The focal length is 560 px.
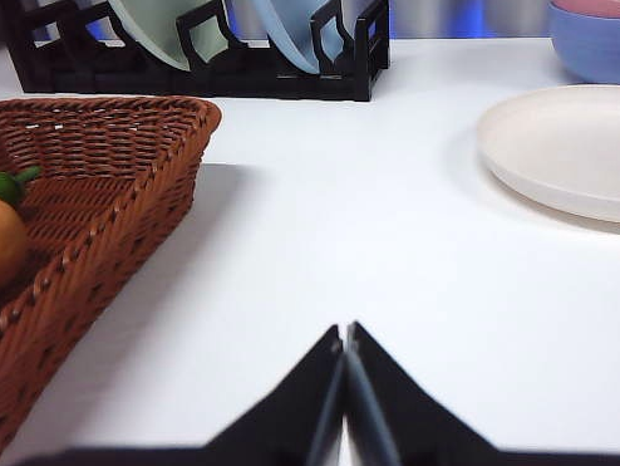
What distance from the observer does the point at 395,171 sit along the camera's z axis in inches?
16.82

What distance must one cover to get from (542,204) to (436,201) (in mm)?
70

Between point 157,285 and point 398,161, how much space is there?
0.21 meters

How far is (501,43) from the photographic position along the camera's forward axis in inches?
27.00

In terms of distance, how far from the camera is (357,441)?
0.11 meters

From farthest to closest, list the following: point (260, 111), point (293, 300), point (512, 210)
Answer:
point (260, 111), point (512, 210), point (293, 300)

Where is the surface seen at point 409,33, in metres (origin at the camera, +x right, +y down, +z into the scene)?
(0.132, -0.264, 0.740)

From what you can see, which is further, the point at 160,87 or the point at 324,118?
the point at 160,87

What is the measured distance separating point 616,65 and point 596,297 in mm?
294

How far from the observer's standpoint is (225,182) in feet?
1.43

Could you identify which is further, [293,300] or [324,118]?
[324,118]

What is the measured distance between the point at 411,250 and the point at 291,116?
0.824ft

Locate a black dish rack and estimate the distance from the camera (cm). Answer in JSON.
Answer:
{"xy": [198, 55], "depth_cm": 59.7}

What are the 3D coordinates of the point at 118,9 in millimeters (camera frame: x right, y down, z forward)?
(-178, -209, 544)

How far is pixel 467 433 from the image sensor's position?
0.273 ft

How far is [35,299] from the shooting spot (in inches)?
9.12

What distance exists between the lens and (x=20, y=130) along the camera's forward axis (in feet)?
1.41

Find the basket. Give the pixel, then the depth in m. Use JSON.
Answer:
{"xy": [98, 180], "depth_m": 0.423}

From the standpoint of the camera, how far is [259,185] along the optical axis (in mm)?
429
